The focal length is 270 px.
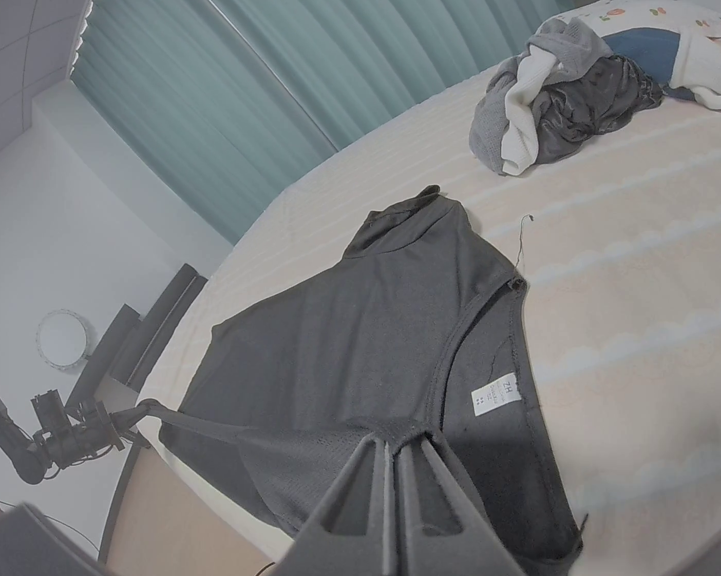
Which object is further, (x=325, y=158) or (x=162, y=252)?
(x=162, y=252)

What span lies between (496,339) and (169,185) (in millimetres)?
2927

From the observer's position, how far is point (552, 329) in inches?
5.97

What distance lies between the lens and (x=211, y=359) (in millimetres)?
504

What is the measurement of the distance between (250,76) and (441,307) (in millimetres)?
1889

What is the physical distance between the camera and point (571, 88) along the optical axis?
20.9 cm

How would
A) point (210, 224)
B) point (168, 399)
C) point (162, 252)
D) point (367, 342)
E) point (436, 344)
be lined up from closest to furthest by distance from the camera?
point (436, 344), point (367, 342), point (168, 399), point (162, 252), point (210, 224)

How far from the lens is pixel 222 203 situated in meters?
2.213

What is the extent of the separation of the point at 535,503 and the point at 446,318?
0.148 m

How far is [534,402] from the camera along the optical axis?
12.9cm

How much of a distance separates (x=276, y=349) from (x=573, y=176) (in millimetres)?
425

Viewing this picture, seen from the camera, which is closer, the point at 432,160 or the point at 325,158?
the point at 432,160

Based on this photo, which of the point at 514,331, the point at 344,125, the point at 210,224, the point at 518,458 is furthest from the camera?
the point at 210,224

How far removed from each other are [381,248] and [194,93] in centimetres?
209.1

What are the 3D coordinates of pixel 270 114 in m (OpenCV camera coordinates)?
(-0.596, -1.118, 1.514)

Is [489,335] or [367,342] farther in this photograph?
[367,342]

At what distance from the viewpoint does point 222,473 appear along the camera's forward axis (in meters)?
0.249

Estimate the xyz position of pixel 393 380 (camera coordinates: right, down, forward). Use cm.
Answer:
(2.6, 7.6, 20.9)

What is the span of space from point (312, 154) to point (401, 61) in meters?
0.809

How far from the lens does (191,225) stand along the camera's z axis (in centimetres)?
231.0

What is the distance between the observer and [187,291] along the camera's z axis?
7.312ft

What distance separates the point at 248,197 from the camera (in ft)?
6.875

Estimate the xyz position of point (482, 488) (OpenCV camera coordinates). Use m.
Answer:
(0.064, 0.109, 0.113)
